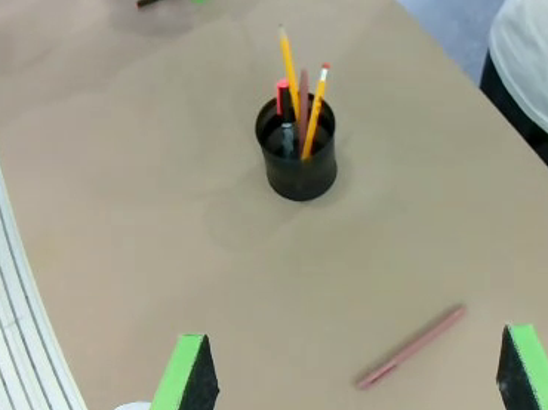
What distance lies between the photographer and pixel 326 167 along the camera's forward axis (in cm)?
56.6

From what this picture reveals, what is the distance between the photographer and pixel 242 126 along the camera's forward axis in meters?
0.66

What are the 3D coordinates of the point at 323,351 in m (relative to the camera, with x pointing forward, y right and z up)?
(0.540, 0.049, -0.151)

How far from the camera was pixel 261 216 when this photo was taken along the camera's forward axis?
0.61 metres

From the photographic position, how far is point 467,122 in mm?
625

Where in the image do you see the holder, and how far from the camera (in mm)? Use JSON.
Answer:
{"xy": [298, 150], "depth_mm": 587}

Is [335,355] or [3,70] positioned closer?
[335,355]

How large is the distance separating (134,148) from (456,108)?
0.41 m

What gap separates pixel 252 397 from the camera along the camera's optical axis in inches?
20.85

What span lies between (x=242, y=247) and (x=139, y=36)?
1.193 ft

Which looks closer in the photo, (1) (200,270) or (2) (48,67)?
(1) (200,270)

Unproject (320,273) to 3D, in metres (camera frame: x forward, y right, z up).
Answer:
(0.574, 0.049, -0.073)

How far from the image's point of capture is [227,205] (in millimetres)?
620

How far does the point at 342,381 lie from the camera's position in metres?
0.53

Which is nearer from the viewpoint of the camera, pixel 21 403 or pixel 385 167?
pixel 385 167

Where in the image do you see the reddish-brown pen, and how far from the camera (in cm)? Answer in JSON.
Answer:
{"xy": [409, 348], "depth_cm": 52.3}

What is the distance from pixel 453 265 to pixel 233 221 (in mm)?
250

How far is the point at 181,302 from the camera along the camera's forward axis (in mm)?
580

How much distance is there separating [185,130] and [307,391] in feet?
1.14
